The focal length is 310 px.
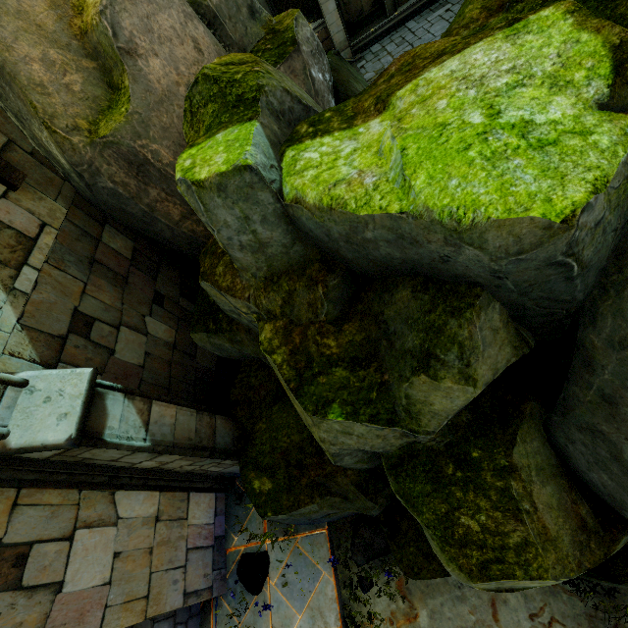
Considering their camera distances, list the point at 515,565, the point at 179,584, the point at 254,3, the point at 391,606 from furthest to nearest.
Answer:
the point at 254,3
the point at 179,584
the point at 391,606
the point at 515,565

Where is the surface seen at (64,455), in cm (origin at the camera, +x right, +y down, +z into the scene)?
(-281, 159, 353)

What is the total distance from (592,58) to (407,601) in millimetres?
6027

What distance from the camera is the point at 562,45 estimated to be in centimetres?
206

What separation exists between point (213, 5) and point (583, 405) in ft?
22.2

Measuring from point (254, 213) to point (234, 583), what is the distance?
237 inches

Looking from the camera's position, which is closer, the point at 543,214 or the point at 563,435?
the point at 543,214

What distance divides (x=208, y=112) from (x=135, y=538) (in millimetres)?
5458

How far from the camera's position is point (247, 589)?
5066 millimetres

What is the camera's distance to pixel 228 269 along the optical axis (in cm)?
389

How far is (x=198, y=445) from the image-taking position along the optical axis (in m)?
4.40

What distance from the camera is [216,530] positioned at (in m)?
5.57

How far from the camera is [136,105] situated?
3.82m

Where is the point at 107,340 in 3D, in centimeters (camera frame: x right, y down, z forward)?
(-336, 42, 511)

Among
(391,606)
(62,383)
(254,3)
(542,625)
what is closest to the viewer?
(62,383)

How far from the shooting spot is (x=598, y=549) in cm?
262

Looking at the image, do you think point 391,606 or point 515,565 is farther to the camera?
point 391,606

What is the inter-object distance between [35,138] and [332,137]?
434 cm

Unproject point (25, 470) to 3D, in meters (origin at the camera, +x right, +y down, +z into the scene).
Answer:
(-3.11, 1.68, 3.38)

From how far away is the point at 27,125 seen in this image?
4.10m

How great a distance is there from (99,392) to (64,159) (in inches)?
119

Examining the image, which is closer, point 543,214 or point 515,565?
point 543,214

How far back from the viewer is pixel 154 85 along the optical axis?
13.0ft
